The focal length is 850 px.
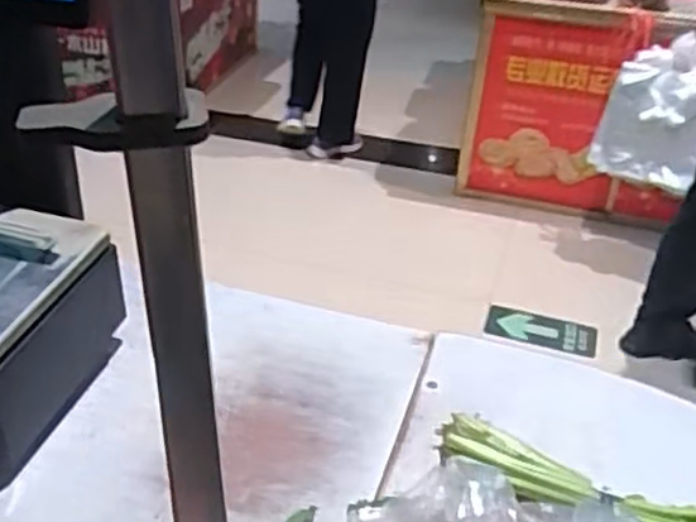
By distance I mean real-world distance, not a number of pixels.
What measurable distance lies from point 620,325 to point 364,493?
5.284ft

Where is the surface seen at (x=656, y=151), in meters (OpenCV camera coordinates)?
(0.778, -0.279, 2.291)

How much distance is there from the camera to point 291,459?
86.7 cm

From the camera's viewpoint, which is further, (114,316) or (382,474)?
(114,316)

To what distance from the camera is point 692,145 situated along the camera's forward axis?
2.208 meters

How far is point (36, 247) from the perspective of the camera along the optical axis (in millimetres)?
875

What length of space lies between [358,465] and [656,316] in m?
1.580

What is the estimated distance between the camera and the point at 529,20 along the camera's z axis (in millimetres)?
2478

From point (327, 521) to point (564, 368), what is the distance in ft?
1.182

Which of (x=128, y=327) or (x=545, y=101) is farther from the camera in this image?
(x=545, y=101)

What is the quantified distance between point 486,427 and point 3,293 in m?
0.499

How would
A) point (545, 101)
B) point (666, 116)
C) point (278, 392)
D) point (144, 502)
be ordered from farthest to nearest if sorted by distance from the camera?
point (545, 101) → point (666, 116) → point (278, 392) → point (144, 502)

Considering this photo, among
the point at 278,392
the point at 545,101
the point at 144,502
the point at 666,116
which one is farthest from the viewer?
the point at 545,101

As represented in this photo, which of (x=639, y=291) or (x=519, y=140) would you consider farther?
(x=519, y=140)

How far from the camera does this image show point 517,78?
263.5 centimetres

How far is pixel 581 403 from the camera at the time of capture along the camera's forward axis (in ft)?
3.158

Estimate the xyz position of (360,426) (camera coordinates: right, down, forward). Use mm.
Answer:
(12, 178, 913)

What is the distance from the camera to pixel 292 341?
1.024 m

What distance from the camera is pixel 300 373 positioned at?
38.50 inches

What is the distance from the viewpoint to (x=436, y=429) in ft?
2.940

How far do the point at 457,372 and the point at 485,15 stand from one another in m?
1.717

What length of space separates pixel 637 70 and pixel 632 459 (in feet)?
5.147

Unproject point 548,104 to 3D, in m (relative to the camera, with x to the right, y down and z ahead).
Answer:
(0.589, -0.464, 2.628)
